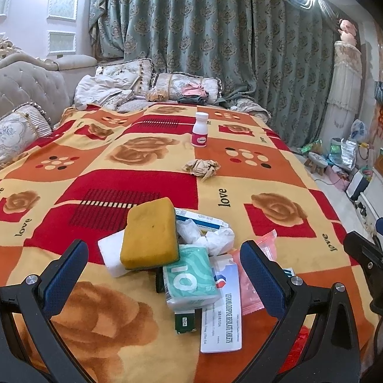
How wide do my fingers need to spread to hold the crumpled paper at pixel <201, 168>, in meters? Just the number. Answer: 0.041
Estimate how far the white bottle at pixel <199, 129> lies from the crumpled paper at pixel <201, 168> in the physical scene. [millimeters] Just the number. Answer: 182
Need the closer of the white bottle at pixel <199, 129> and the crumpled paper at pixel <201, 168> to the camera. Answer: crumpled paper
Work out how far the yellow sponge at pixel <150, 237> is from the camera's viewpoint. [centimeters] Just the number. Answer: 19.4
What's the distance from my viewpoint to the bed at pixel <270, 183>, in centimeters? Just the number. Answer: 41.0
